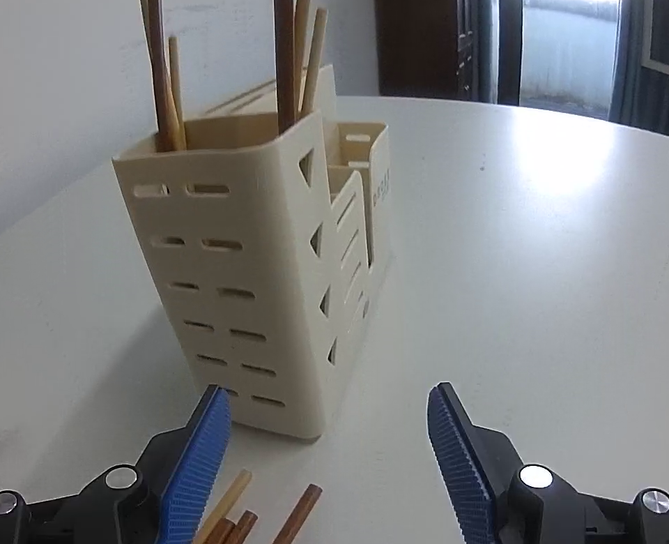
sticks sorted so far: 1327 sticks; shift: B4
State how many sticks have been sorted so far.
1327 sticks
the cream slotted utensil holder at [226, 283] further from lens than the spot at [544, 247]
(yes/no)
no
What's the distance to the spot at [102, 471] from the camera position? Answer in a sentence.
Relative to the camera, the spot at [102, 471] sits at a depth of 8 inches.
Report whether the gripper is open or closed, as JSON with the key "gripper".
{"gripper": "open"}
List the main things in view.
Cream slotted holder, wooden sticks, white table, gripper fingers
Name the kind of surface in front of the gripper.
A smooth white tabletop
